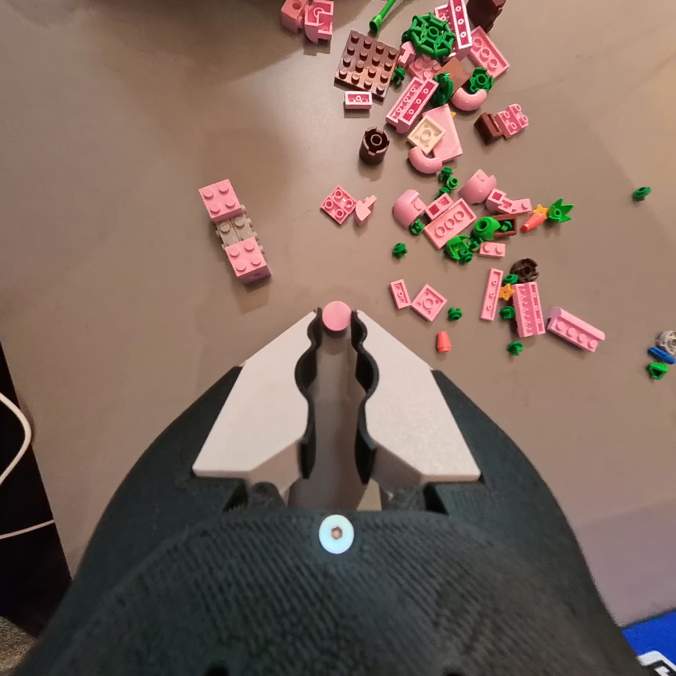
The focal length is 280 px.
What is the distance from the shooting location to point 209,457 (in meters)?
0.066

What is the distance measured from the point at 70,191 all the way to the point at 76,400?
0.114 m

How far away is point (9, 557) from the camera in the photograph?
0.172 metres

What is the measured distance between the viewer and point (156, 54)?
162 millimetres

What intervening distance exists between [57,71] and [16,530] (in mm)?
261

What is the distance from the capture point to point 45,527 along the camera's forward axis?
17.8 centimetres

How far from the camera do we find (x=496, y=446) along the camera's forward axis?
7.0 centimetres

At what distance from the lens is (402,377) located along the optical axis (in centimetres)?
9.1

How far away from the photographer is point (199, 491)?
0.197 ft

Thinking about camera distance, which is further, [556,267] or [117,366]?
[556,267]

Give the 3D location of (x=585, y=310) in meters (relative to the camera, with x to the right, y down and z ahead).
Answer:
(0.161, -0.018, 0.185)

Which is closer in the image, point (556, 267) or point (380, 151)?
point (380, 151)

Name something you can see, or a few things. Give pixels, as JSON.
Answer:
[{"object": "white cable", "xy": [18, 457]}]

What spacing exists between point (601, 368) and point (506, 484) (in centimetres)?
18.2

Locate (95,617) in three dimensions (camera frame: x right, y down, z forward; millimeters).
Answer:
(-36, 42, 42)

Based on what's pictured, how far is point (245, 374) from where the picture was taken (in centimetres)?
9.2

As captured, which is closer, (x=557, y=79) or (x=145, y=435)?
(x=145, y=435)

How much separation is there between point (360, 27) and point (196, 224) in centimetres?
15.9
